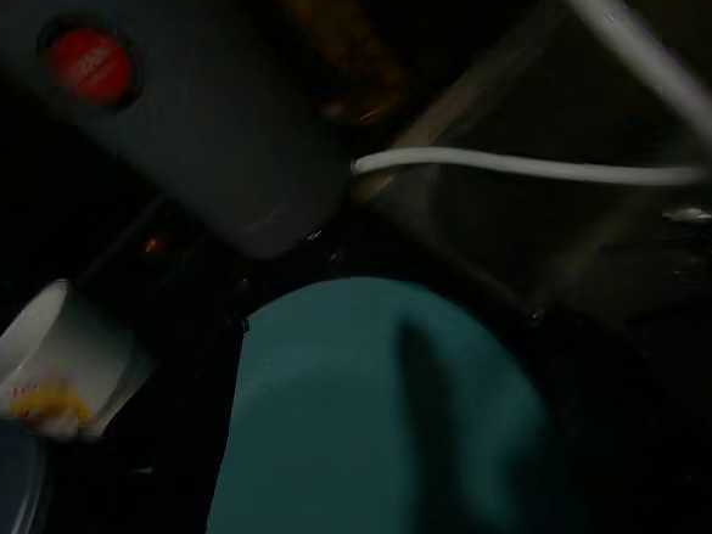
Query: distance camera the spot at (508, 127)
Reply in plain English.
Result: About 38.5 cm from the camera.
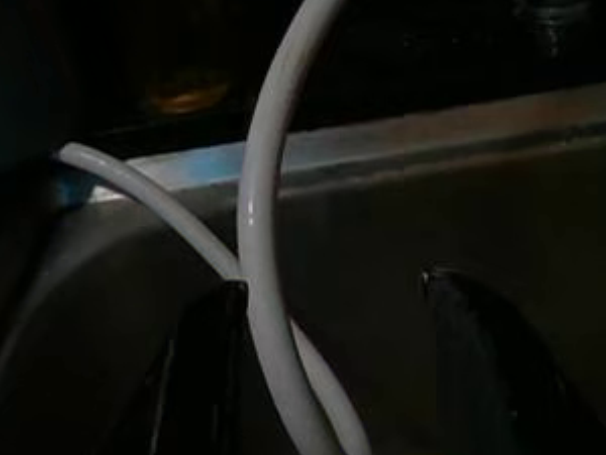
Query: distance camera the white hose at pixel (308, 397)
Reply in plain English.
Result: About 22.6 cm from the camera.
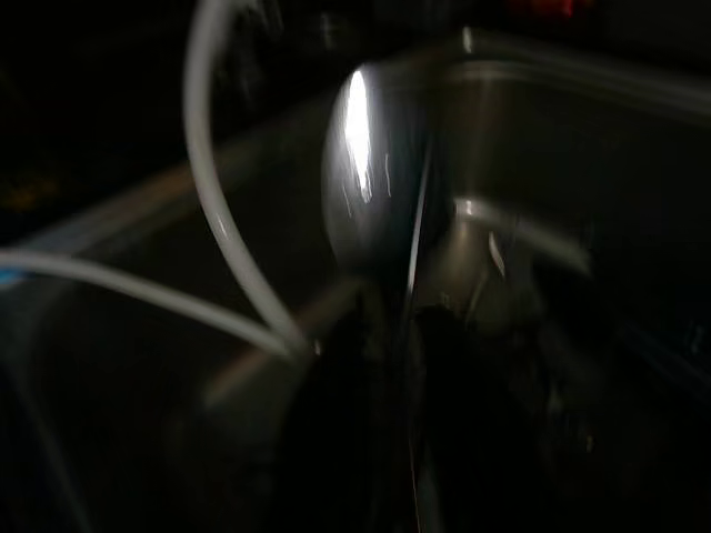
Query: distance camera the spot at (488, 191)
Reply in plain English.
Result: About 56.7 cm from the camera.
